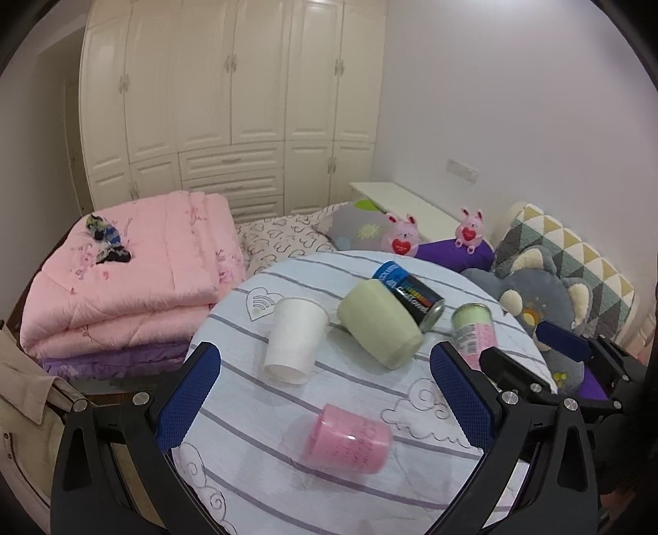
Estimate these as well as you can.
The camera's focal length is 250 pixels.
Given the round table at [255, 411] and the point at [359, 236], return the one closer to the camera. Answer in a sentence. The round table at [255, 411] is closest.
Given the pink cup at [348, 438] and the pale green cup at [380, 323], return the one closer to the camera. Answer in a sentence. The pink cup is closest.
Given the white paper cup at [294, 339] and the white wardrobe at [230, 103], return the one closer to the camera. Answer in a sentence. The white paper cup is closest.
Given the point at [314, 166] and the black can at [411, 294], return the one closer to the camera. Answer in a sentence. The black can at [411, 294] is closest.
